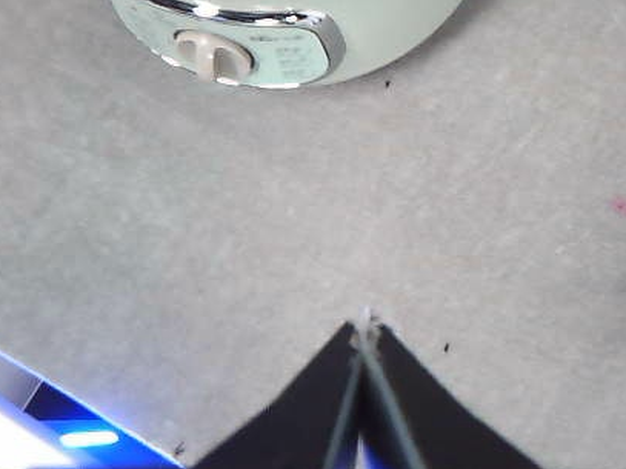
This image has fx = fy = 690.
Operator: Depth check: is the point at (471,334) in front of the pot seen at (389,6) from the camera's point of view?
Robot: no
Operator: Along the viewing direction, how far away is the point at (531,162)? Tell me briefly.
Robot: It's roughly 40.7 cm from the lens.
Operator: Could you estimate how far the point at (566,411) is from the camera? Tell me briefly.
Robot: It's roughly 38.5 cm from the lens.
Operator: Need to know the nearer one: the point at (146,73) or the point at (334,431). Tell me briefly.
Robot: The point at (334,431), it seems.
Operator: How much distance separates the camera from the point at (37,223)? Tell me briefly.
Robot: I'd say 44.0 cm.
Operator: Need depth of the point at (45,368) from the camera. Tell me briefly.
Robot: The depth is 42.6 cm.
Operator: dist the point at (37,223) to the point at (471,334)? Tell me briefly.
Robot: Just about 27.0 cm.
